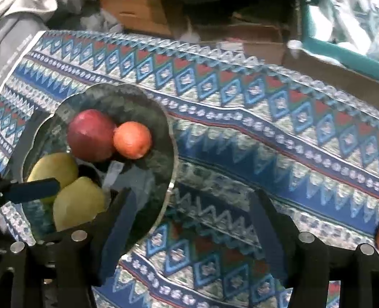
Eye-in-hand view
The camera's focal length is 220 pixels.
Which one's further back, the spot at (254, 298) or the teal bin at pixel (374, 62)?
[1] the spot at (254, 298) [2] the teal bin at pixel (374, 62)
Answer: 2
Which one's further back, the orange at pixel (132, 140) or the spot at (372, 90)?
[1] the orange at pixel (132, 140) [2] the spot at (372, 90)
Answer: 2
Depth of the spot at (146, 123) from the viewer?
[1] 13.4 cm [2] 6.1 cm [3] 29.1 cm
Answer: 3
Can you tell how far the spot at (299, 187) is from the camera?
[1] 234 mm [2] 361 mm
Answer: 1
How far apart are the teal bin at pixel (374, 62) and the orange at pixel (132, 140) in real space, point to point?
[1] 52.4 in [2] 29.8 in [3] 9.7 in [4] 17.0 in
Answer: 4
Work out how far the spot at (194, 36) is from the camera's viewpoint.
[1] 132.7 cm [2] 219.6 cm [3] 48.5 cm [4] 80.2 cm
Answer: 4
